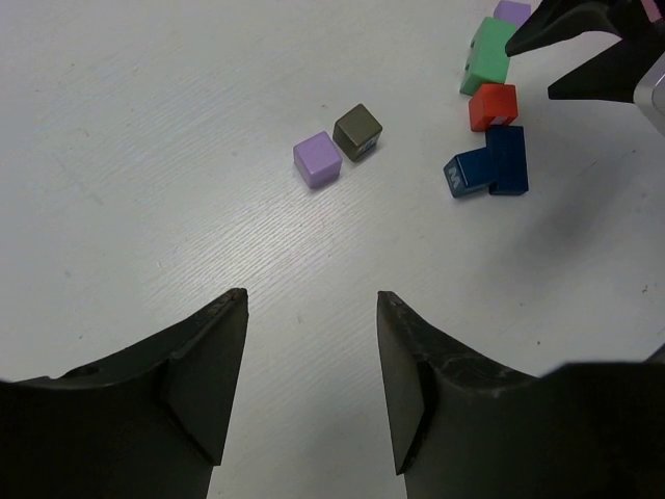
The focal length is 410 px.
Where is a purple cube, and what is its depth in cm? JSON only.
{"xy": [316, 160], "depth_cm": 32.3}
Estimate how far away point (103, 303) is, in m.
0.325
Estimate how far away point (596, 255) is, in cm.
35.6
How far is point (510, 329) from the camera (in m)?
0.341
